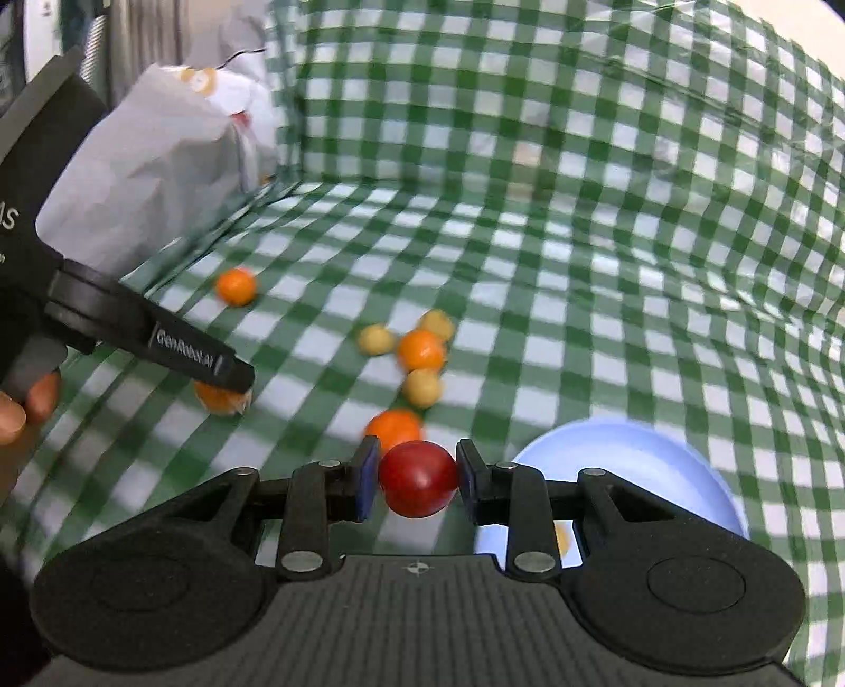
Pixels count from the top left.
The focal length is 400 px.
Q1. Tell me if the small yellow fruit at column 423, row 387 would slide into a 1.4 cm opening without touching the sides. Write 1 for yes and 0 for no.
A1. 0

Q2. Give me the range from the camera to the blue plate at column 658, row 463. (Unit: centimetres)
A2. 24.7

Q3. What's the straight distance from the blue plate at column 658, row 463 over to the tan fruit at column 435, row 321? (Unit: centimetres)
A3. 21.6

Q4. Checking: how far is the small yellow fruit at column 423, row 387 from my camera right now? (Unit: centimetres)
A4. 28.7

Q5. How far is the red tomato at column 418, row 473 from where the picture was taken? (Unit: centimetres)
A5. 12.6

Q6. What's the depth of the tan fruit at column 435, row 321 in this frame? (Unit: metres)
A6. 0.333

